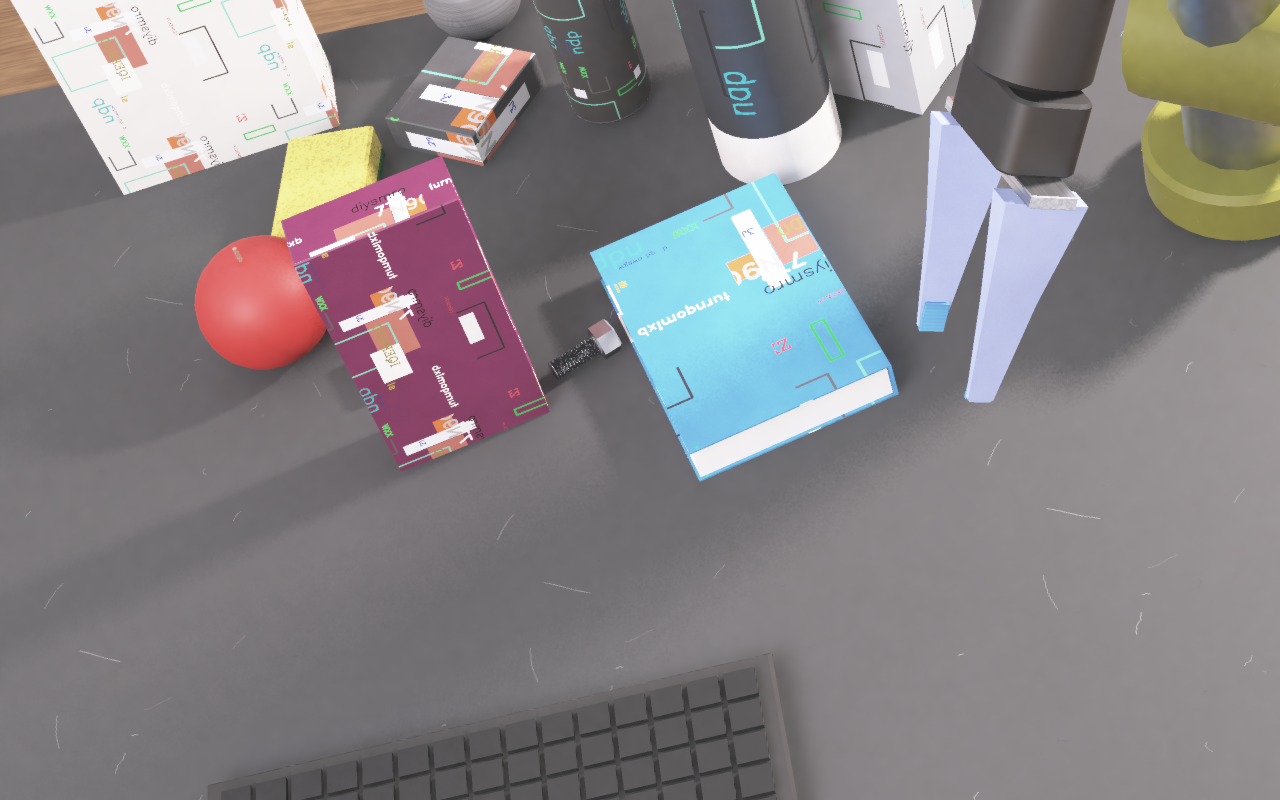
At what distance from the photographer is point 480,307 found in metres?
1.279

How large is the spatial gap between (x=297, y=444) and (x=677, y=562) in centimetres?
26.0

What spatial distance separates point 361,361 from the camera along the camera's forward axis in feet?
4.203

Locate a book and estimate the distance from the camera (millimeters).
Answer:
(742, 326), 1323 millimeters

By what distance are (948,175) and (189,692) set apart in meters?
0.517

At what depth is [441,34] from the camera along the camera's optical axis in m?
1.596

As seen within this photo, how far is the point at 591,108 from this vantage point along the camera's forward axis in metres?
1.484

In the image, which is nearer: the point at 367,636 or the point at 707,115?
the point at 367,636

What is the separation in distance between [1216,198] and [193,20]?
63.5cm

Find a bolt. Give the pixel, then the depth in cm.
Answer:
[588,349], 135.8 cm

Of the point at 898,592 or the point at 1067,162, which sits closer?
the point at 1067,162

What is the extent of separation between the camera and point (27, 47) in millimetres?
3212

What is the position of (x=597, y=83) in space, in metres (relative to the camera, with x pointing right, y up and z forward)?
(-0.026, 0.196, 1.466)

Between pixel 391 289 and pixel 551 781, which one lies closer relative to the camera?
pixel 551 781

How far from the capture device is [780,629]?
47.86 inches

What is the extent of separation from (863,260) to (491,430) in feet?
0.772

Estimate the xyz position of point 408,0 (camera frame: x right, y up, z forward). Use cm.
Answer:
(-30.0, 51.8, 307.1)

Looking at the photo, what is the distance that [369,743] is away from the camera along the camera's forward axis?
123.4 centimetres

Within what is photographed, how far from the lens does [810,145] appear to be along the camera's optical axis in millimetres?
1407
